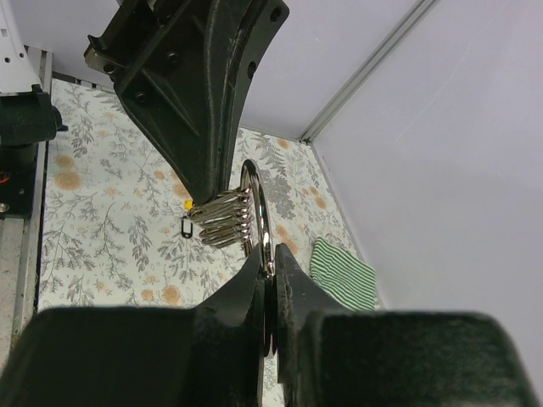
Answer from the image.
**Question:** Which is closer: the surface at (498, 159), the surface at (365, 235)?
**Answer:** the surface at (498, 159)

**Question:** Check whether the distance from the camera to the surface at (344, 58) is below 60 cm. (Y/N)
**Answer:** N

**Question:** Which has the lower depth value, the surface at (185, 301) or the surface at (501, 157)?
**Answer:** the surface at (185, 301)

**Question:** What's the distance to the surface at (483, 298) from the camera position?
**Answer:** approximately 67.2 cm

